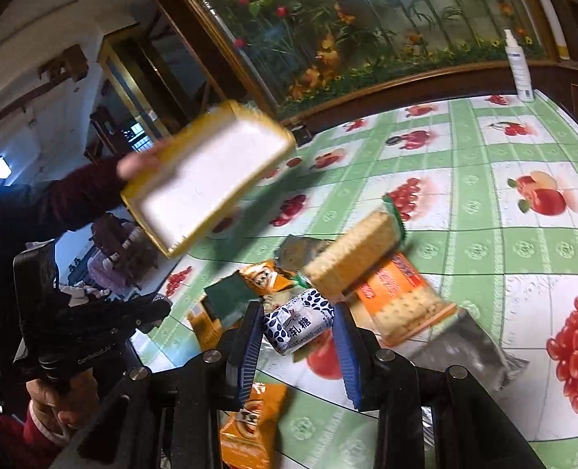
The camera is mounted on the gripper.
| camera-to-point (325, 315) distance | 0.13 m |
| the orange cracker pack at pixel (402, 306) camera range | 0.18 m |
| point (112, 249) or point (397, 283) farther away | Point (112, 249) |
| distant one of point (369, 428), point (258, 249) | Point (258, 249) |
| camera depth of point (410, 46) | 0.88 m |
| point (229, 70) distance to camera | 1.54 m |
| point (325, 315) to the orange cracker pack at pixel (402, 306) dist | 0.09 m |
